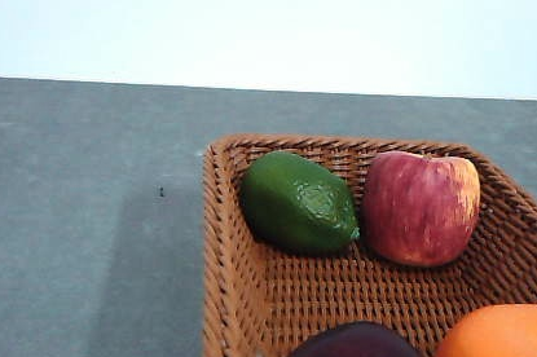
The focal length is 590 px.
Query: Not the length, the width: how wide is the red-yellow apple at (x=421, y=201)?
Options: 14.2 cm | 29.5 cm | 6.8 cm
Result: 6.8 cm
Query: Sanity check: how long is the green lime really?
Options: 16.2 cm | 8.0 cm
Result: 8.0 cm
Query: Measured side to side, is the green lime larger than 4 cm?
Options: No | Yes
Result: Yes
Query: Find the real distance, not the image one, between the green lime at (x=298, y=205) and the red-yellow apple at (x=421, y=201).
Options: 4.8 cm | 7.2 cm
Result: 7.2 cm
